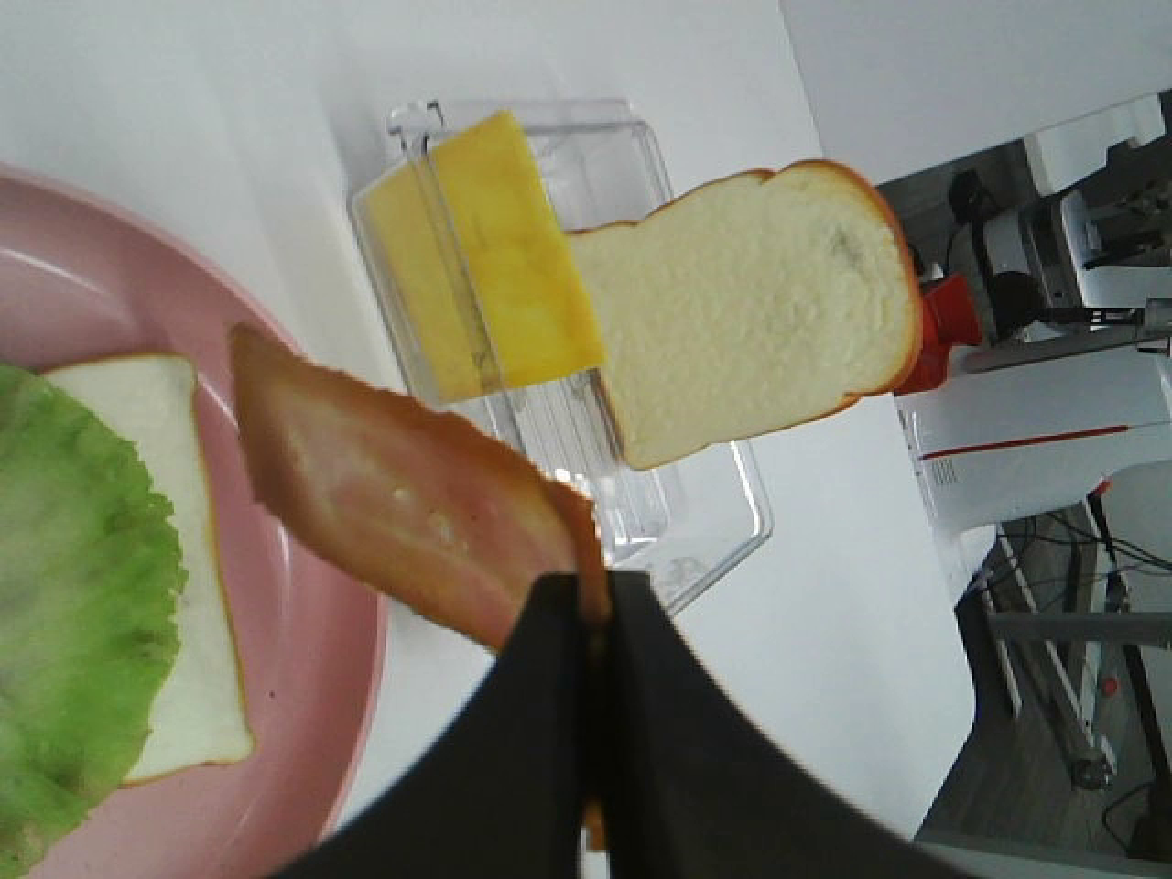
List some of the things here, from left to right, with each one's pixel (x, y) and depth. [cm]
pink plate: [81, 277], 23.4 cm
green lettuce leaf: [92, 575], 20.9 cm
white bread slice: [198, 715], 22.6 cm
yellow cheese slice: [530, 317], 27.9 cm
white bread slice: [748, 304], 35.8 cm

